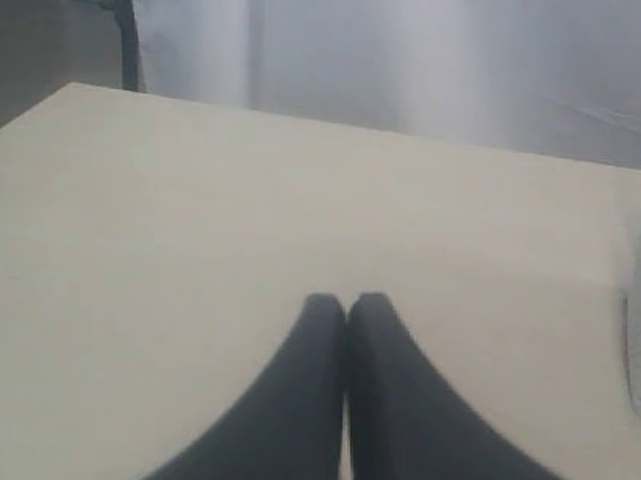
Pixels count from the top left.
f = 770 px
the point at (x=457, y=369) distance from viewpoint: 45 cm
camera depth of the point at (x=97, y=121): 68 cm
the point at (x=571, y=315) camera distance: 50 cm
distance between the point at (x=624, y=141) and the point at (x=457, y=369): 65 cm
the point at (x=624, y=141)-the point at (x=410, y=327) closer to camera: the point at (x=410, y=327)
the point at (x=244, y=199) distance from viewpoint: 59 cm
sensor-to-point at (x=360, y=343) distance: 10 cm
the point at (x=571, y=315) to the point at (x=410, y=327) dist: 11 cm
